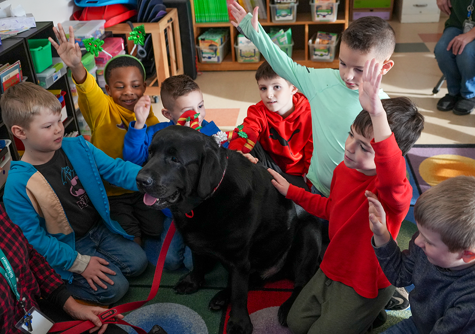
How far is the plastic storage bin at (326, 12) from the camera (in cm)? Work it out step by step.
Opposite edges: (309, 3), (339, 3)
True span ≈ 29.8 cm
Apparent span = 339 − 309 = 30 px
Focal length ≈ 410 px
Distance from the camera = focal length × true span / apparent span = 410 × 29.8 / 30 = 407.3 cm
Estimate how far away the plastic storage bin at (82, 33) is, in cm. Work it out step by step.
Opposite edges: (63, 30), (104, 29)
True span ≈ 31.5 cm
Apparent span = √((104 − 63)² + (30 − 29)²) = 41 px
Distance from the camera = focal length × true span / apparent span = 410 × 31.5 / 41 = 315.0 cm
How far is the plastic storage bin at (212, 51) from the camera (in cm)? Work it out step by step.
Opposite edges: (197, 51), (228, 47)
True span ≈ 34.2 cm
Apparent span = √((228 − 197)² + (51 − 47)²) = 31 px
Distance from the camera = focal length × true span / apparent span = 410 × 34.2 / 31 = 452.3 cm
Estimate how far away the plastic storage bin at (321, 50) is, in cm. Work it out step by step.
Opposite edges: (308, 42), (337, 42)
True span ≈ 30.6 cm
Apparent span = 337 − 308 = 29 px
Distance from the camera = focal length × true span / apparent span = 410 × 30.6 / 29 = 432.6 cm
